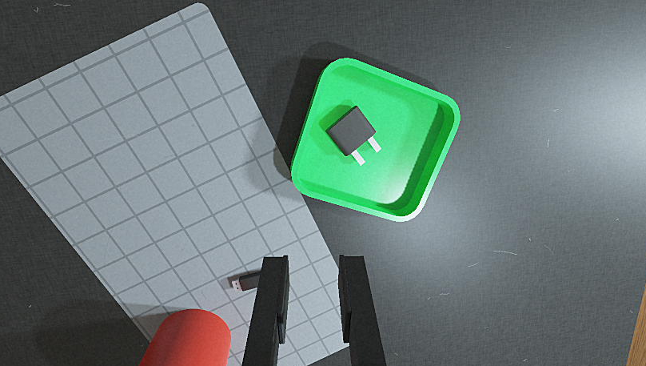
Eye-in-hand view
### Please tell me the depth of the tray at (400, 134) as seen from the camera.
Around 34 centimetres.

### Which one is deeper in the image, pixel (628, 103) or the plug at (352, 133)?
Pixel (628, 103).

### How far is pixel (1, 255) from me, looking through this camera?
Around 32 centimetres.

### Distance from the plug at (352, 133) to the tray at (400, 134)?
Around 6 centimetres.

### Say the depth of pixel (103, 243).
Around 33 centimetres.

